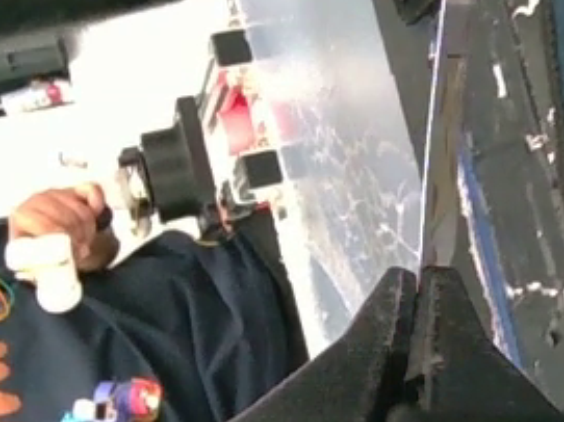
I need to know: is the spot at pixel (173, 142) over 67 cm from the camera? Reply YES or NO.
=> YES
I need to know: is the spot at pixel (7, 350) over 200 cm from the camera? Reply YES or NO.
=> NO
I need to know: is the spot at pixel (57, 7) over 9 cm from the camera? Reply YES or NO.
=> NO
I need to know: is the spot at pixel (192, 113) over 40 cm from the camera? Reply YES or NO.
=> YES
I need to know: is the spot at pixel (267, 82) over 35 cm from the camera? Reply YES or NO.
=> YES
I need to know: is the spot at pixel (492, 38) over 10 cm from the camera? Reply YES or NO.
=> YES
